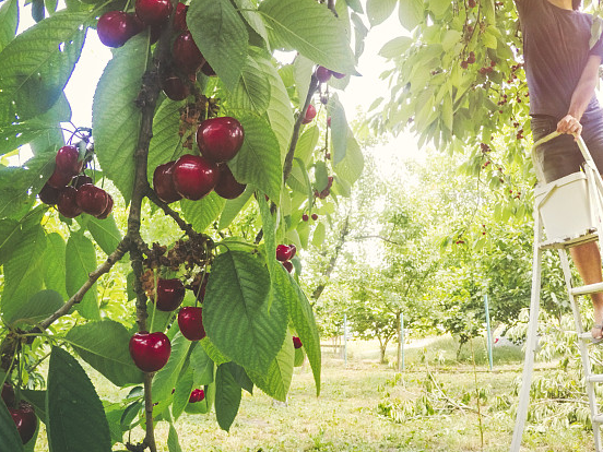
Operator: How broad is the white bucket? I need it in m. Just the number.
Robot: 0.27
